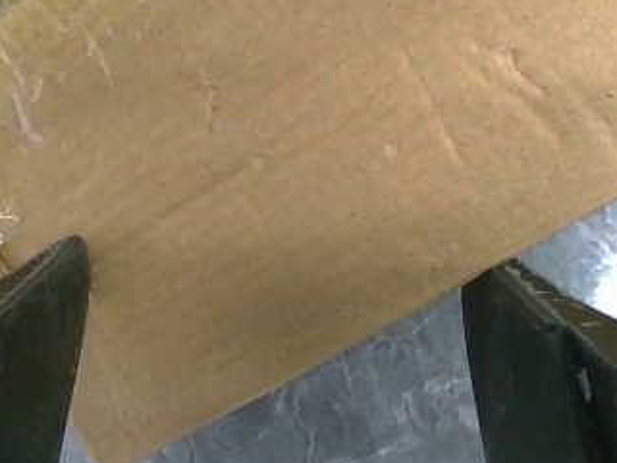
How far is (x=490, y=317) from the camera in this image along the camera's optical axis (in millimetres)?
134

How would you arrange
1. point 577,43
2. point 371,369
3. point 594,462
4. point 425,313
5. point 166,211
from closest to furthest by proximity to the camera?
1. point 594,462
2. point 371,369
3. point 577,43
4. point 166,211
5. point 425,313

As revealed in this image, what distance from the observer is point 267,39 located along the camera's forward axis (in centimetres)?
13.4

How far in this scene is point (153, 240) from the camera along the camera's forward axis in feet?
0.499

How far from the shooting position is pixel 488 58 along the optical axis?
12.9cm

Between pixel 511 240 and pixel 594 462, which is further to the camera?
pixel 511 240

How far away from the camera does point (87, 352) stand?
6.46 inches

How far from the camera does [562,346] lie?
10.0 centimetres

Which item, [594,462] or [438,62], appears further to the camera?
[438,62]

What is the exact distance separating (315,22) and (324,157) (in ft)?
0.082

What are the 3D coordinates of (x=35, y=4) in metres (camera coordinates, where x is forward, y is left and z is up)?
(0.135, 0.050, 0.042)

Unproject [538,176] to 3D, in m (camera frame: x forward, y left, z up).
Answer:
(0.132, -0.040, 0.010)

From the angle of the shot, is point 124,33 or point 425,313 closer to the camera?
point 124,33

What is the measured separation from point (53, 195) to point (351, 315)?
0.245 feet

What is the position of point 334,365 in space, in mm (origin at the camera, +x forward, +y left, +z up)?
(93, -3, -16)

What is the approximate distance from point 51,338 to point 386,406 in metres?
0.074

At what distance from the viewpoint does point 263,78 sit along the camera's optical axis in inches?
5.38

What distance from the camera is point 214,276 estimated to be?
12.6cm

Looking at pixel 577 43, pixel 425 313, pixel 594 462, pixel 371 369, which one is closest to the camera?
pixel 594 462

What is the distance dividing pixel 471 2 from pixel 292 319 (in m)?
0.068

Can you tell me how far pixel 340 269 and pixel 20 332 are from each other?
59 mm

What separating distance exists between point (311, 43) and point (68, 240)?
2.38 inches

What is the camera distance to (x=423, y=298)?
0.466 feet
